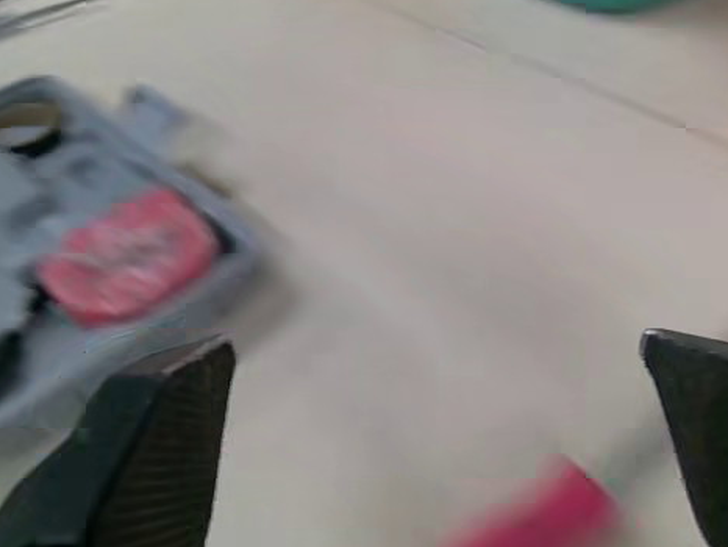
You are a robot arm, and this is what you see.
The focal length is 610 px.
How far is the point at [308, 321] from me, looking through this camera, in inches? 8.3 inches
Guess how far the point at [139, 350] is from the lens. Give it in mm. 200 millimetres
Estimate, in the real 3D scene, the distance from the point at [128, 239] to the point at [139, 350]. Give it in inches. 1.9 inches
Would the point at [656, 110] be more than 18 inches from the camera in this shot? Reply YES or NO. NO
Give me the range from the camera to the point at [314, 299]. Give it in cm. 21.7 centimetres
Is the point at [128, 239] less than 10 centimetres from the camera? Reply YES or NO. NO
